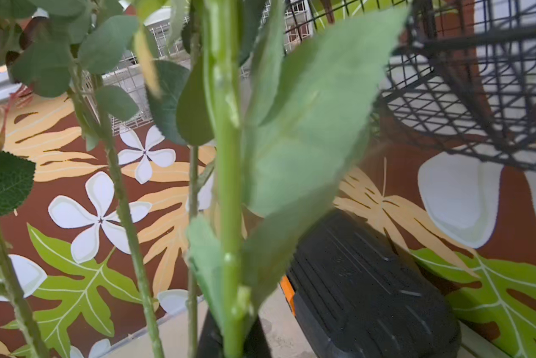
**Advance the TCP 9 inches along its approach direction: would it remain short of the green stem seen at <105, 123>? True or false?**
False.

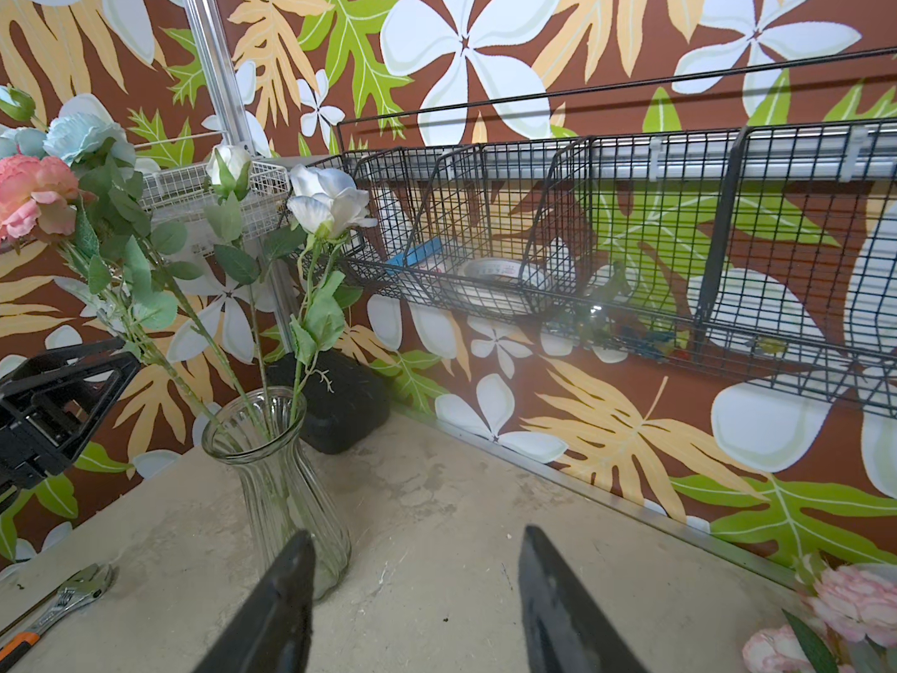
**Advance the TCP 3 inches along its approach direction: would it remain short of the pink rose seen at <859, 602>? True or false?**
True.

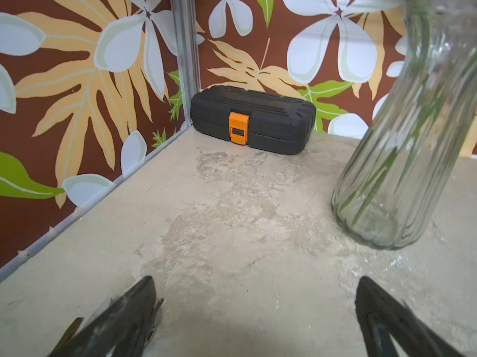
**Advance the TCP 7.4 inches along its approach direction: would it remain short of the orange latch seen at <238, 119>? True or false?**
True.

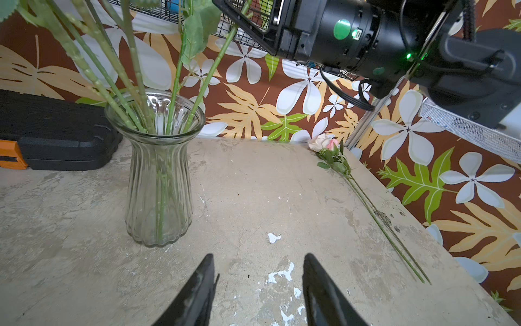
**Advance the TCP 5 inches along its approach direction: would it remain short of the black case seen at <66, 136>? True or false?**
True.

